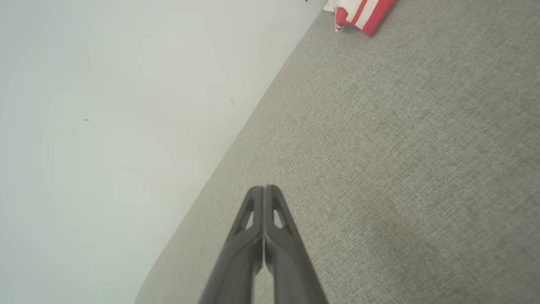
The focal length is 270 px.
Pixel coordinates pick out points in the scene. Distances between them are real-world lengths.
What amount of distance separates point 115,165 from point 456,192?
66.4 cm

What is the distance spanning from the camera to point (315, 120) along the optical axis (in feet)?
0.96

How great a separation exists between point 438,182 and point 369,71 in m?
0.14

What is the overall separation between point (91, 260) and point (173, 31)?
0.65 m

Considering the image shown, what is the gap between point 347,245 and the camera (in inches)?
6.83

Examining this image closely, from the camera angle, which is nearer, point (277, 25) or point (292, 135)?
point (292, 135)

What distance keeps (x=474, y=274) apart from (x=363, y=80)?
18.1 cm

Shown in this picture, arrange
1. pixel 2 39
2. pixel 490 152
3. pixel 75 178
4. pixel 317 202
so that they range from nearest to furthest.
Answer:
pixel 490 152
pixel 317 202
pixel 2 39
pixel 75 178

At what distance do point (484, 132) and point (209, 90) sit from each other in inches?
20.30

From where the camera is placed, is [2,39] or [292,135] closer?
[292,135]

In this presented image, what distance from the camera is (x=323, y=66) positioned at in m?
0.34

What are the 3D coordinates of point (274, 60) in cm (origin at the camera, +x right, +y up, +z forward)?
(1.1, 18.2, 57.2)

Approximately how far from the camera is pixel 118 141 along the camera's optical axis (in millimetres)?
602

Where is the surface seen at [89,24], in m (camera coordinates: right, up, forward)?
(-0.315, 0.222, 0.500)

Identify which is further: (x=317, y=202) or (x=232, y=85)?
(x=232, y=85)

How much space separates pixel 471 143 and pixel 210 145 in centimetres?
54.9

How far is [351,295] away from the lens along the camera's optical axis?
15.3 cm

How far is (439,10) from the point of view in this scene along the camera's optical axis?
208 mm

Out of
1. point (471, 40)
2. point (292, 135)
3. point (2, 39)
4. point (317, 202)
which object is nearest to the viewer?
point (471, 40)

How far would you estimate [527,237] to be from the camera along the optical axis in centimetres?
10.3

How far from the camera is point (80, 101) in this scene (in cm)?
55.6

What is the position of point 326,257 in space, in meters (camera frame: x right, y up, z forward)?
(0.040, -0.074, 0.182)

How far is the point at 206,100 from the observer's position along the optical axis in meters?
0.59
